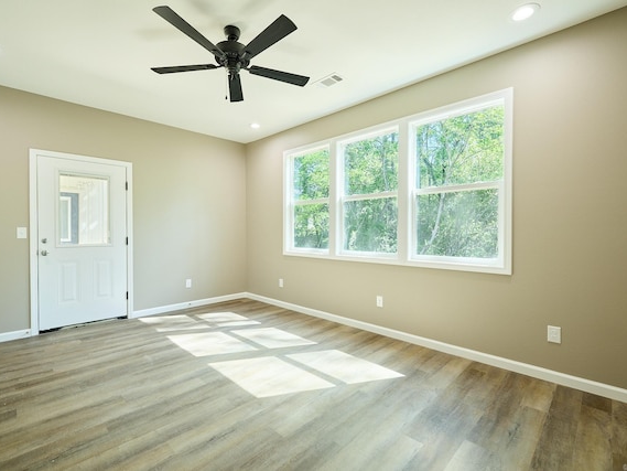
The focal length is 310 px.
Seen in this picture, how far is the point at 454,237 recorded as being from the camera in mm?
3126

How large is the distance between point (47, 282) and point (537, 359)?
16.8 feet

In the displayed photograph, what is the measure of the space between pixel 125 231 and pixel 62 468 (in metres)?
3.17

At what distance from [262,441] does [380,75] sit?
3.29m

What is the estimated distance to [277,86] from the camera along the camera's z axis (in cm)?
331

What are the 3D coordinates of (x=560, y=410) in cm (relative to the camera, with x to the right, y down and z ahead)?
(169, 121, 215)

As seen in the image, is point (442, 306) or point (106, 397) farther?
point (442, 306)

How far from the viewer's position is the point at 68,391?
2.30 metres

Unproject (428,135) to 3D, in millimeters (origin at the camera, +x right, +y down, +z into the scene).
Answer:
(1225, -1075, 3312)

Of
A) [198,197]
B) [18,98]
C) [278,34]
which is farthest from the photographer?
[198,197]

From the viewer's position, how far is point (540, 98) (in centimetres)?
258

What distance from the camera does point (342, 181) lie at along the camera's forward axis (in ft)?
13.6

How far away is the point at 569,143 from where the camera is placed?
8.07ft

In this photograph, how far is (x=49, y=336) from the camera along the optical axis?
134 inches

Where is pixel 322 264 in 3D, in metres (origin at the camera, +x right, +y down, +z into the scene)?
(0.12, 0.41, 4.31)

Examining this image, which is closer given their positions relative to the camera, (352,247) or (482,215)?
(482,215)

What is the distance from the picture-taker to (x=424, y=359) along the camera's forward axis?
2967 millimetres

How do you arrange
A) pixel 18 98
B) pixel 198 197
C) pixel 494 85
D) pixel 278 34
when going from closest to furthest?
pixel 278 34
pixel 494 85
pixel 18 98
pixel 198 197

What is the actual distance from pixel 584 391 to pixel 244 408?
8.41ft

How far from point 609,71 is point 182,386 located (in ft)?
13.2

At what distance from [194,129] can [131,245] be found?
199 centimetres

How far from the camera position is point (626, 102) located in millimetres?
2243

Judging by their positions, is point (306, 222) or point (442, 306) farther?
point (306, 222)
